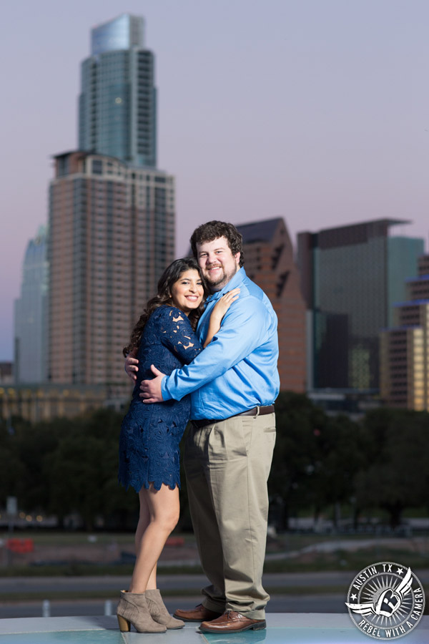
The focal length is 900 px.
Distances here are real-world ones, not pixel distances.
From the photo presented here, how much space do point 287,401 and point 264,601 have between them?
5674 centimetres

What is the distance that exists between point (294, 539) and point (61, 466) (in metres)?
18.4

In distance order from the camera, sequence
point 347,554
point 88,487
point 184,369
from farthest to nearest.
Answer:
point 88,487
point 347,554
point 184,369

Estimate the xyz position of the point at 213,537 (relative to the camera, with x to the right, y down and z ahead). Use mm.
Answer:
(-7, 1382, 5785)

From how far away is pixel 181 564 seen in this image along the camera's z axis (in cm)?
4056

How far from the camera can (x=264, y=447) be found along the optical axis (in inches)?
222

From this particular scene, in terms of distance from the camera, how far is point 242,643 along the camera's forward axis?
5.22m

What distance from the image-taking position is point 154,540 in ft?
18.1

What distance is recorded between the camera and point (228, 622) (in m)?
5.53

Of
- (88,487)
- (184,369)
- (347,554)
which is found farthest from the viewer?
(88,487)

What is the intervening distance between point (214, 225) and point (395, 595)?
8.25 ft

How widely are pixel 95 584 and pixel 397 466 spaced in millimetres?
24242

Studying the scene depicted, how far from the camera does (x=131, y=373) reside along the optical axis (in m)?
5.81

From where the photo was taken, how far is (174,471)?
5551mm

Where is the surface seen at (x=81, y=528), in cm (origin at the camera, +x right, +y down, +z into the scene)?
(-963, 1490, 6500)

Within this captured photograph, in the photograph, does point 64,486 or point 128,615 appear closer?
point 128,615

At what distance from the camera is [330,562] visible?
4000cm

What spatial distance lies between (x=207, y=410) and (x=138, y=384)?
0.48m

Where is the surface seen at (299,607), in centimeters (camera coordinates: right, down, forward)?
(257, 856, 2702)

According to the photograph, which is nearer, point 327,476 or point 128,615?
point 128,615

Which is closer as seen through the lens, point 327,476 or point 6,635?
point 6,635

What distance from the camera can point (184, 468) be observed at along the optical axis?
5.90m

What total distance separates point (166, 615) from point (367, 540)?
41434mm
